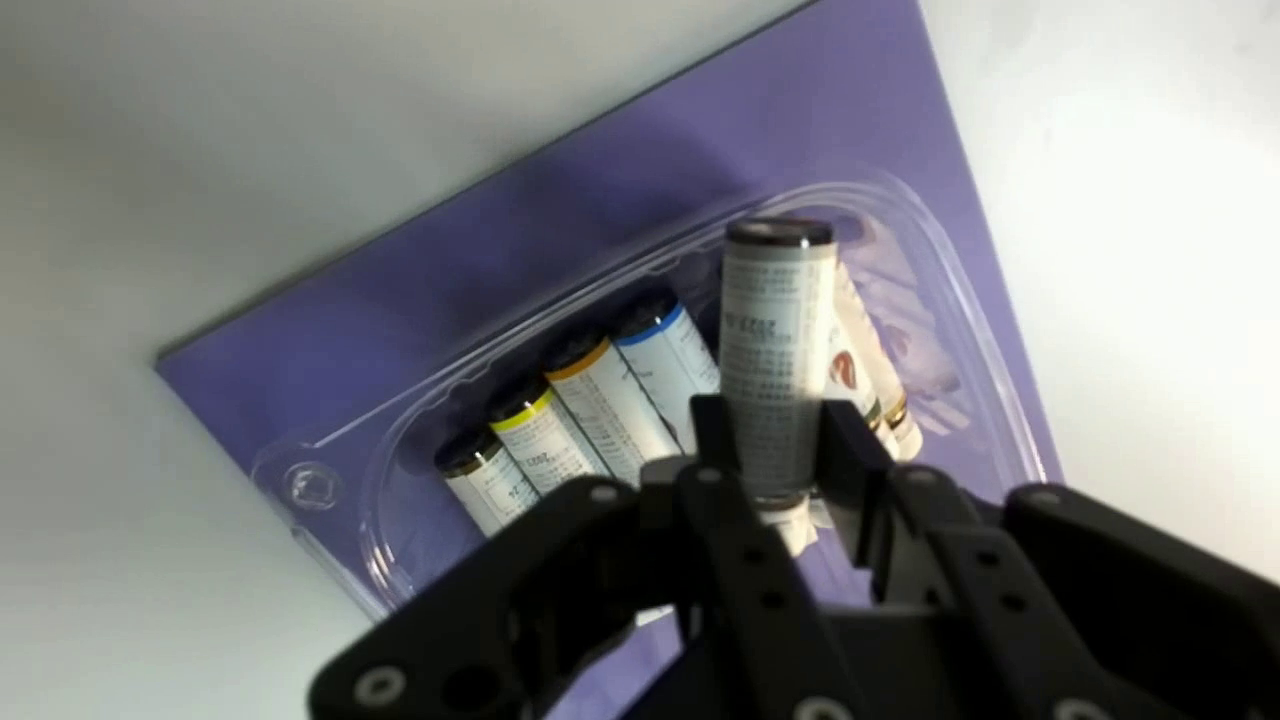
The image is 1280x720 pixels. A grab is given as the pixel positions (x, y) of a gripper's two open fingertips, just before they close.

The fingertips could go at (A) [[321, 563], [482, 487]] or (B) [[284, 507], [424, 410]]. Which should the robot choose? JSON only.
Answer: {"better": "A", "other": "finger_hits_object"}

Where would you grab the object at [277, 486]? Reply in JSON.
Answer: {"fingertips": [[255, 446], [447, 473]]}

